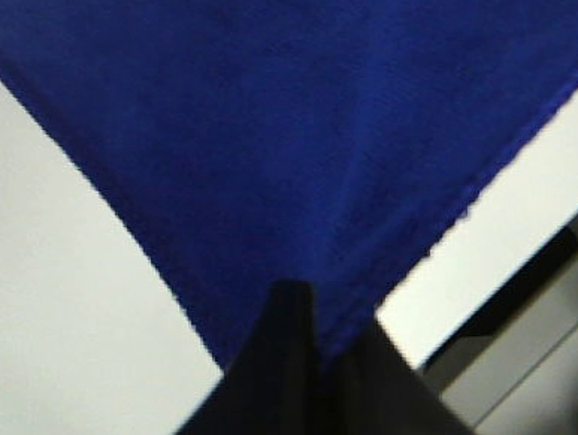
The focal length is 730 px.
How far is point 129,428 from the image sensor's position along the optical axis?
0.347 meters

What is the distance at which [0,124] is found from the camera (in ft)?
1.021

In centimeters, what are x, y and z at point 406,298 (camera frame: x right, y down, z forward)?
(5.5, 3.8, 35.1)

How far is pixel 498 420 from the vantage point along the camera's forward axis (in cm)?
56.6

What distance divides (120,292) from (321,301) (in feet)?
0.785

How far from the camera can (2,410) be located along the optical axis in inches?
13.32

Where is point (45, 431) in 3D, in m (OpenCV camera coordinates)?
(-0.107, 0.093, 0.343)

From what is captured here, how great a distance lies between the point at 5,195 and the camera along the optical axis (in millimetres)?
318

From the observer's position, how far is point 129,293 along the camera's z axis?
33.4 cm

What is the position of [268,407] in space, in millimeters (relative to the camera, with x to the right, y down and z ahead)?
(-2, 20, 83)

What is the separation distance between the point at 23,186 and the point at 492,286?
0.220 meters

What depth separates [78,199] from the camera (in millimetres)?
322

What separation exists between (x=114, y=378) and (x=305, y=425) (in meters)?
0.277

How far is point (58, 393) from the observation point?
34.0 centimetres

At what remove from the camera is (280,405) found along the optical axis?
0.272 feet

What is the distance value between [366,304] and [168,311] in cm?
24.6
